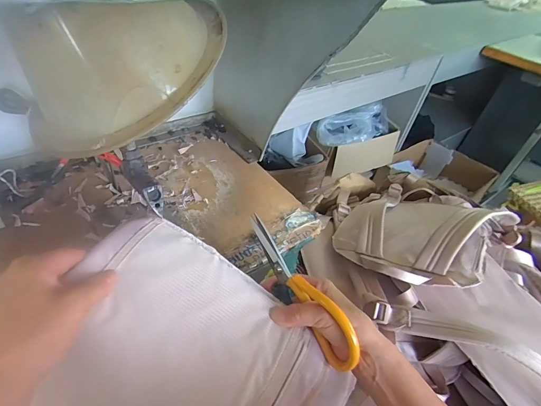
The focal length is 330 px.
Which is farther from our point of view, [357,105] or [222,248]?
[357,105]

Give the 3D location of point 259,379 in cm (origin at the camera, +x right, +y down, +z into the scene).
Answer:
(-1.1, 16.9, 31.1)

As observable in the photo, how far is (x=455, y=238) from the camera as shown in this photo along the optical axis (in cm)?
61.1

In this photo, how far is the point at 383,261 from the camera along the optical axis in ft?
2.058

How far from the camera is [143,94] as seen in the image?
25.9 centimetres

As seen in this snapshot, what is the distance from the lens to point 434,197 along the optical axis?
0.917 metres

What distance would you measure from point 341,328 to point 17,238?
0.417 metres

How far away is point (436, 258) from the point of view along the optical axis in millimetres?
599

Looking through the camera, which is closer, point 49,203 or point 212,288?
point 212,288

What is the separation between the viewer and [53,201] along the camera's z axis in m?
0.458

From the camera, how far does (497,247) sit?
72.6 centimetres

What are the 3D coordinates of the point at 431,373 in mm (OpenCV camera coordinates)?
(265, 281, 560)

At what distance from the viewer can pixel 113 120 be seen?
26.0 cm

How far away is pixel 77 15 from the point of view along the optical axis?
221mm

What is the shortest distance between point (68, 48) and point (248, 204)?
33.4cm

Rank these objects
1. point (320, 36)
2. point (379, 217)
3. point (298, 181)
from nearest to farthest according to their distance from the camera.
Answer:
point (320, 36) < point (379, 217) < point (298, 181)

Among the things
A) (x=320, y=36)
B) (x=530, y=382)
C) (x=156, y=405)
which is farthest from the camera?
(x=530, y=382)

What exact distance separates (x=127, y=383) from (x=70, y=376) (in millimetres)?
44

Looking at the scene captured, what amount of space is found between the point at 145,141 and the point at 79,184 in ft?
0.510

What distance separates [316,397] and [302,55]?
41.3 cm

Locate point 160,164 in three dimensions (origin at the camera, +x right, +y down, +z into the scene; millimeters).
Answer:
(-193, -67, 559)

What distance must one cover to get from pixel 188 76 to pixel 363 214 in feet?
1.781

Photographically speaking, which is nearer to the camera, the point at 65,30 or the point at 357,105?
the point at 65,30
